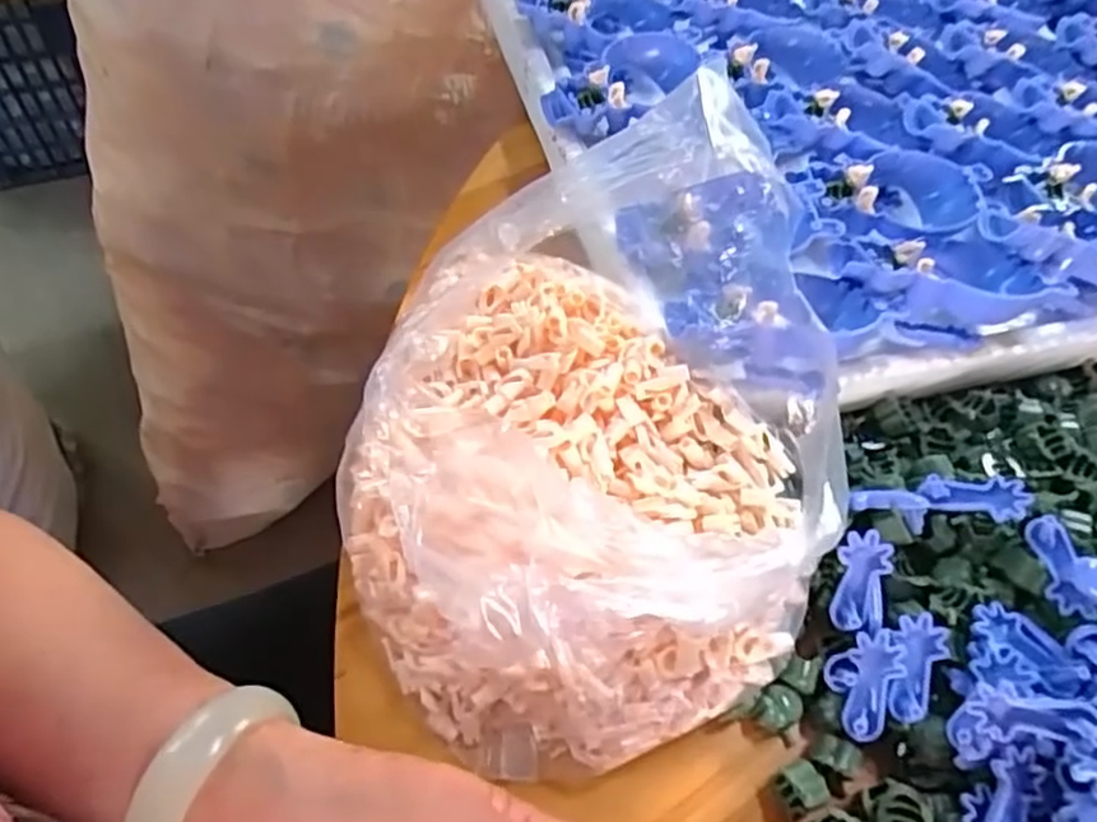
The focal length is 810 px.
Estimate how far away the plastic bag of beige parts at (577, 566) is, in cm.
31.0
